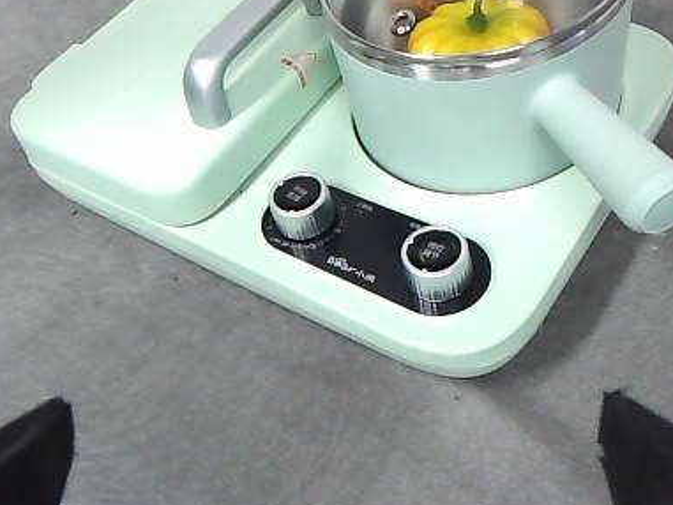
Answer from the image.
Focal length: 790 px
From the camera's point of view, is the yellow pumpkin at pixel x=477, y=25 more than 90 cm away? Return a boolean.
false
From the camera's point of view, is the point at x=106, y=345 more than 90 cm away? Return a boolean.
false
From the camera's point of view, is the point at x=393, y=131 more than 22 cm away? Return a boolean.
true
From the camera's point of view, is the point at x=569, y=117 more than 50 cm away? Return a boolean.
false
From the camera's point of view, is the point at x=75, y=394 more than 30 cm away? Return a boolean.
true
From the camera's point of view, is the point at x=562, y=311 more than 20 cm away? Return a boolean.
true
